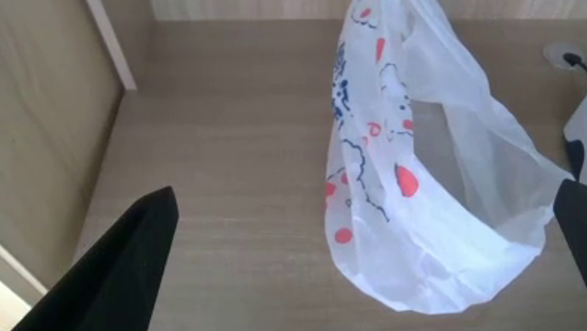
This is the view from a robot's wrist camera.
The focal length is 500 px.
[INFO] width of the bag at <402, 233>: 0.282 m
